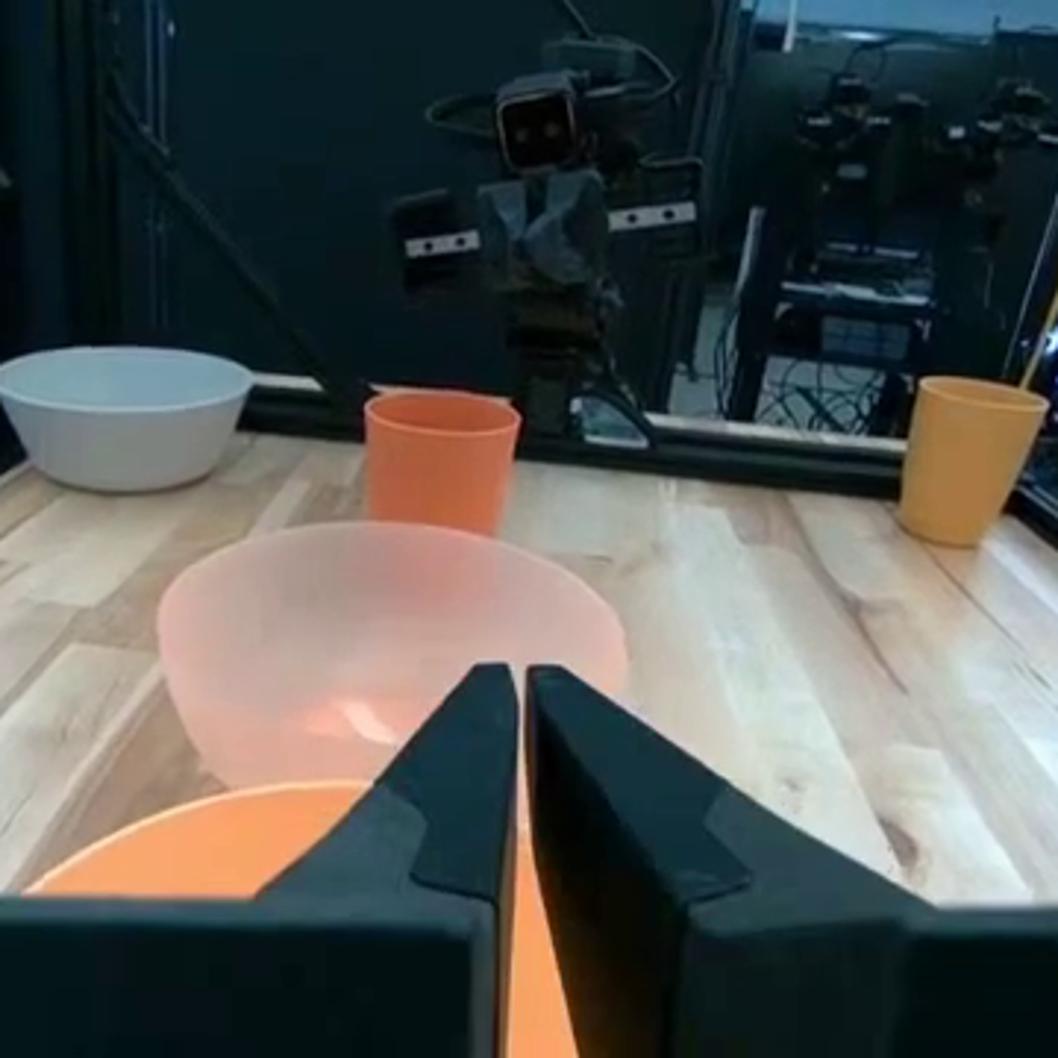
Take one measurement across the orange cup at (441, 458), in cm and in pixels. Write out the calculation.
True size ≈ 7.3 cm
Edges: (369, 448), (509, 468)
Size in the image = sqrt((509 - 369)^2 + (468 - 448)^2) = 141 px
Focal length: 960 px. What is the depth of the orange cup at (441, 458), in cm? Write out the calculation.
Depth = focal length * true size / size in the image = 960 * 7.3 / 141 = 49.7 cm
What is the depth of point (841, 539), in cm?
64.8
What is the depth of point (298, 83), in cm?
121.9
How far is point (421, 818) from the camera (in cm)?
6.8
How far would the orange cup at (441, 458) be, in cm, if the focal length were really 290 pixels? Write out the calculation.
Depth = focal length * true size / size in the image = 290 * 7.3 / 141 = 15.0 cm
